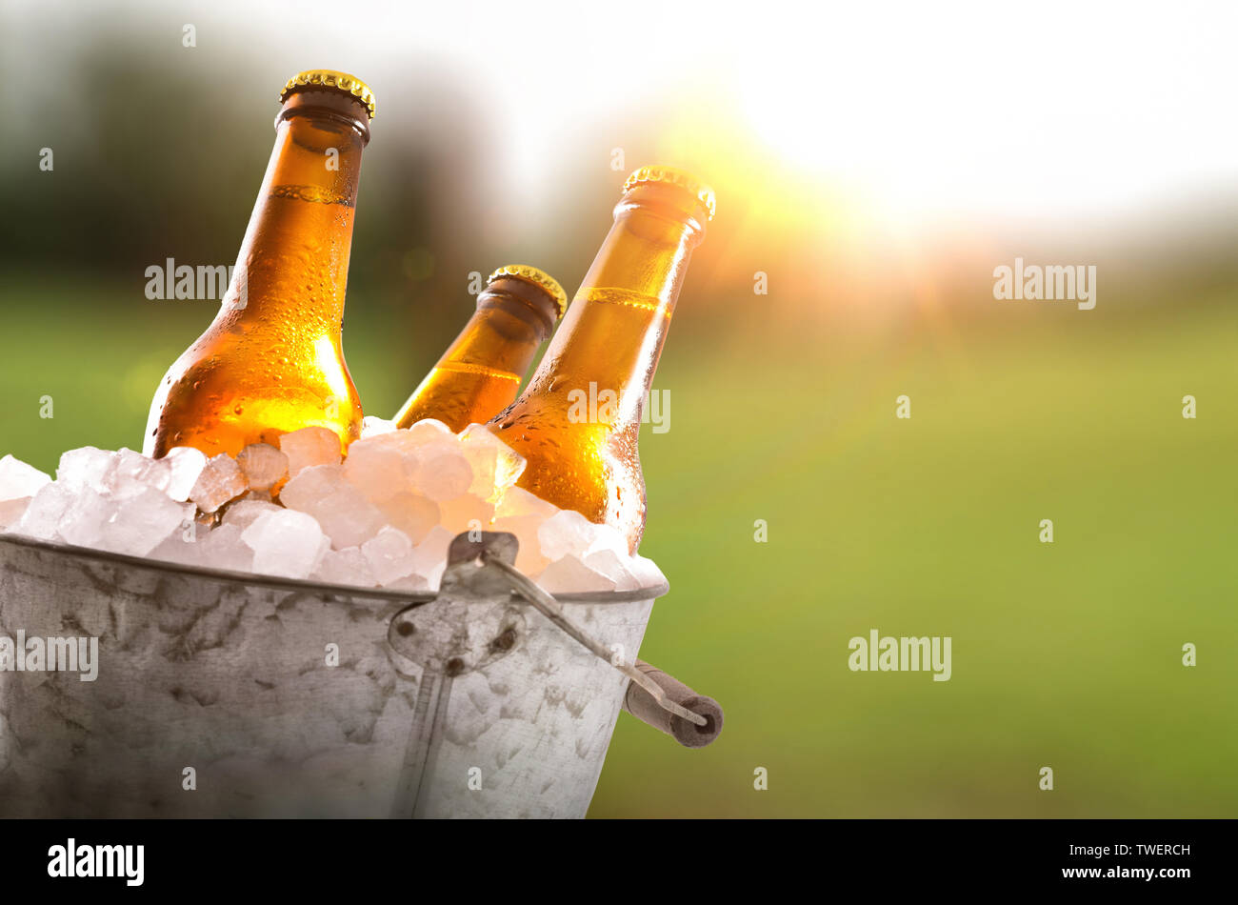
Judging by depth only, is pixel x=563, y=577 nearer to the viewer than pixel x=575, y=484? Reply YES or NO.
YES
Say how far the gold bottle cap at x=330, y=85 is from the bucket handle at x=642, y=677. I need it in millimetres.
My estimate is 215 millimeters.
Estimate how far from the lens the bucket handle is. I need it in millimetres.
It's roughly 353 millimeters from the lens.
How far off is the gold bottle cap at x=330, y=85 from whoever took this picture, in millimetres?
Its depth is about 401 millimeters.
